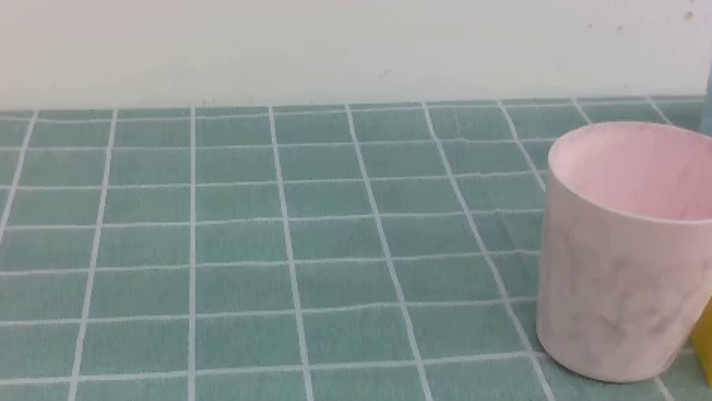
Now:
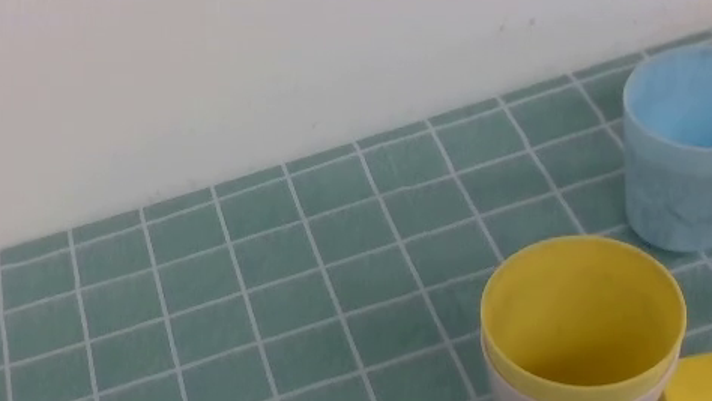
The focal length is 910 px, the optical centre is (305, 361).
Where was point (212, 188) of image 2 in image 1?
[270, 107]
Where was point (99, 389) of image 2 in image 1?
[104, 222]
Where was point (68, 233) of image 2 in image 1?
[113, 111]
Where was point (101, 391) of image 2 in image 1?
[105, 224]
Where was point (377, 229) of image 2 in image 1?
[430, 162]
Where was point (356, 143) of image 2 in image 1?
[424, 102]
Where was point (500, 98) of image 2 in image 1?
[574, 99]
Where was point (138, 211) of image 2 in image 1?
[190, 109]
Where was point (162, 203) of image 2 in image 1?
[216, 108]
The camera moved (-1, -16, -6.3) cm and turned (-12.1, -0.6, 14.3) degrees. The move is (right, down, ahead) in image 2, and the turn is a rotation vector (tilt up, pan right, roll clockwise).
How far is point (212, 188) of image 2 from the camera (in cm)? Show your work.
Same point in image 1: (270, 107)
Lens distortion: small
Corrected for the turn = (270, 107) rotated by (12.1, 0.6, -14.3) degrees = (185, -97)
Disparity in y = -97 − 188 = -285 px
Pixels from centre = -97 − 361 = -458 px
Depth = (focal length × move down − pixels from centre × move ahead) ÷ disparity = (910 × (-16) − (-458) × (-6.3)) ÷ (-285) = (-14560 − 2885.4) ÷ (-285) = -17445.4 ÷ (-285) = 61.2 cm
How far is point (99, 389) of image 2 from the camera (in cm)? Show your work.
Same point in image 1: (104, 222)
Lens distortion: small
Corrected for the turn = (104, 222) rotated by (12.1, 0.6, -14.3) degrees = (50, 75)
Disparity in y = 75 − 389 = -314 px
Pixels from centre = 75 − 361 = -286 px
Depth = (focal length × move down − pixels from centre × move ahead) ÷ disparity = (910 × (-16) − (-286) × (-6.3)) ÷ (-314) = (-14560 − 1801.8) ÷ (-314) = -16361.8 ÷ (-314) = 52.1 cm
